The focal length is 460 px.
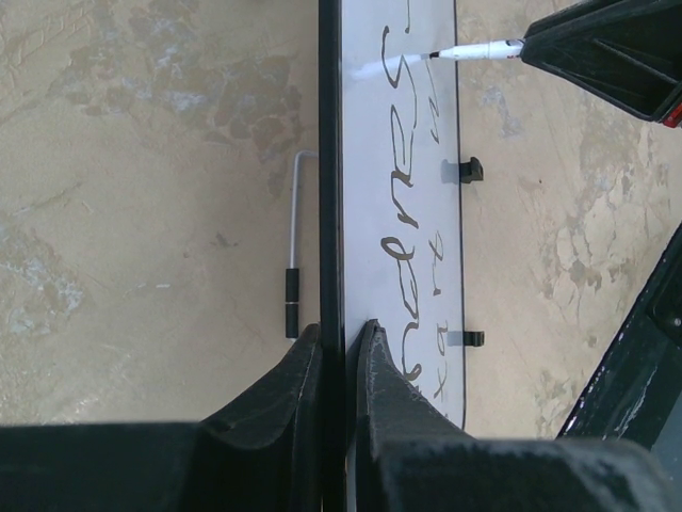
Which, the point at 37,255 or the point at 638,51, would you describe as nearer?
the point at 638,51

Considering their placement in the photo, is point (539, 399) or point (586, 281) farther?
point (586, 281)

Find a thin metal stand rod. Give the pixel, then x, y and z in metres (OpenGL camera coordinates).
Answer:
[292, 245], at (-0.038, 0.008, -0.370)

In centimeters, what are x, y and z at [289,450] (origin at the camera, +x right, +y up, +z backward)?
(-0.8, -3.1, -7.2)

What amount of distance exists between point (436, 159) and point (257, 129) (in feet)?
0.51

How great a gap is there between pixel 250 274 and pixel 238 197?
6.0 centimetres

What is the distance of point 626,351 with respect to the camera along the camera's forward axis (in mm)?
480

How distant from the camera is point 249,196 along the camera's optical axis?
0.36m

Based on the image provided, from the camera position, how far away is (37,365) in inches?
12.21

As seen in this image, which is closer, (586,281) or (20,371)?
(20,371)

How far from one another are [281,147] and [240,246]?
0.09 m

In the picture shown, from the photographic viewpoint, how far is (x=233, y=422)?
0.07m

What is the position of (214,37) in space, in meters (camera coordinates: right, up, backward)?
(-0.097, 0.168, -0.360)

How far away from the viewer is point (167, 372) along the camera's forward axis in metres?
0.34

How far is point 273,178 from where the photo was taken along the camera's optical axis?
36.8 centimetres

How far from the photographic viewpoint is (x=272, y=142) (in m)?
0.37

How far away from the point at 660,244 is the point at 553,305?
181 mm

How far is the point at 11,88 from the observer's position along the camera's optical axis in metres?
0.32
